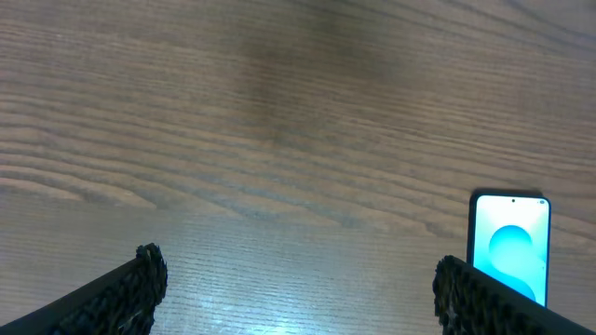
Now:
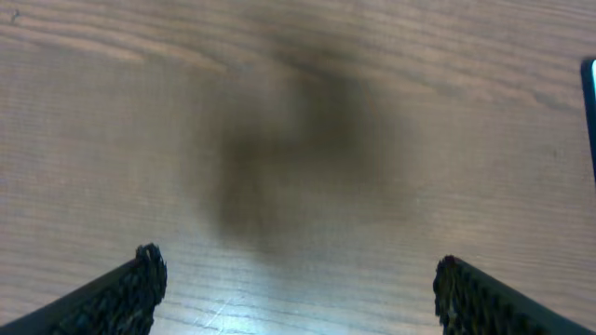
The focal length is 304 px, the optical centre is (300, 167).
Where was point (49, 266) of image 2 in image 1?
out of view
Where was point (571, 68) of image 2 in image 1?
[462, 199]
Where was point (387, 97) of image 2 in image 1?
[297, 230]
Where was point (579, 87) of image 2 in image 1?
[466, 216]
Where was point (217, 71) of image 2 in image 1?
[149, 208]
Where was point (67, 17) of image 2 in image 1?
[11, 157]
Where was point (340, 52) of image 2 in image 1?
[258, 189]
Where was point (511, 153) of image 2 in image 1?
[398, 276]
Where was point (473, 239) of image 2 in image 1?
out of view
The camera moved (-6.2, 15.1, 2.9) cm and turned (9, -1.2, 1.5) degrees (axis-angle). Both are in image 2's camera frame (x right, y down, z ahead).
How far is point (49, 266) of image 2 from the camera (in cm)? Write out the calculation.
Match in image 1: out of view, so can't triangulate
Depth by eye: about 19.5 cm
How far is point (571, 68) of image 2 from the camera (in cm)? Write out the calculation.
Match in image 1: (462, 199)
Lens distortion: small
Without the rotation = (462, 199) rotated by (-9, 1.2, -1.5) degrees = (477, 245)
Parallax in y = 245 - 68 = 177 px
Pixels from centre = 245 - 167 = 78 px
Depth = (focal length * move down - pixels from centre * move ahead) / parallax = (304 * 15.1 - 78 * 2.9) / 177 = (4590.4 - 226.2) / 177 = 4364.2 / 177 = 24.7 cm
